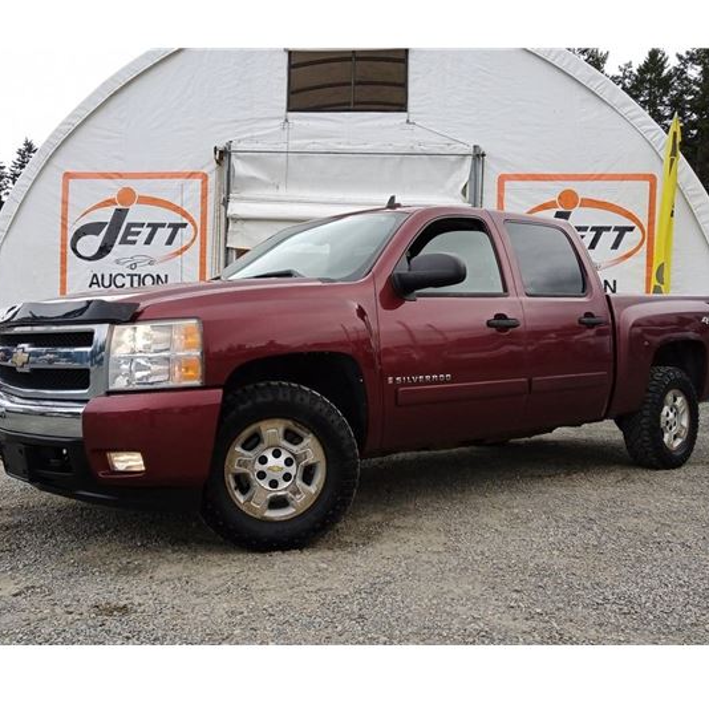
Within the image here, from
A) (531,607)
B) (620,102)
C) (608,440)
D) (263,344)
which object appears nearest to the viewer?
(531,607)

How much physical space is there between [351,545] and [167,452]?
1064mm

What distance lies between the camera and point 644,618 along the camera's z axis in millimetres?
2950

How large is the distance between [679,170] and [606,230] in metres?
1.20

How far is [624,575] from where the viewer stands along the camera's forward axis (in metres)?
3.45

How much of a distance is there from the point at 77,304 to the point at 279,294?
37.7 inches

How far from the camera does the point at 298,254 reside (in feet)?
15.3

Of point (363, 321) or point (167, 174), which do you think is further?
point (167, 174)

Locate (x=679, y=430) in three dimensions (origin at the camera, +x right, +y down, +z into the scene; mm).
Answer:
(2515, 591, 5943)

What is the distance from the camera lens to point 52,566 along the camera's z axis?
3.48 meters

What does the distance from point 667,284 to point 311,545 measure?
7.90m

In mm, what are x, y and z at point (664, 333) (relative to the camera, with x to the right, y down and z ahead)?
(2336, -155, 5773)

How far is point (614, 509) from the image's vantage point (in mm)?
4628

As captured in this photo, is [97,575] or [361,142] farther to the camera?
[361,142]

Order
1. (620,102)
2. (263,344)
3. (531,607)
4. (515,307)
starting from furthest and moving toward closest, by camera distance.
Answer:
(620,102)
(515,307)
(263,344)
(531,607)

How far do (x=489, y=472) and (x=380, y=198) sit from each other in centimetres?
550

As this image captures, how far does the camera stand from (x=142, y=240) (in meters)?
10.7

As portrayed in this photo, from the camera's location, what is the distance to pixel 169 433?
3.36m

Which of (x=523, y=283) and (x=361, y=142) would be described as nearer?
(x=523, y=283)

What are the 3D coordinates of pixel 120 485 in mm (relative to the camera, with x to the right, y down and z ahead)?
(-1045, 583, 3396)

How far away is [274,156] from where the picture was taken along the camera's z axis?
411 inches

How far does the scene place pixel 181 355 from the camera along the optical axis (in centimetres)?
344

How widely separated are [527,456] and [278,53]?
6899 mm
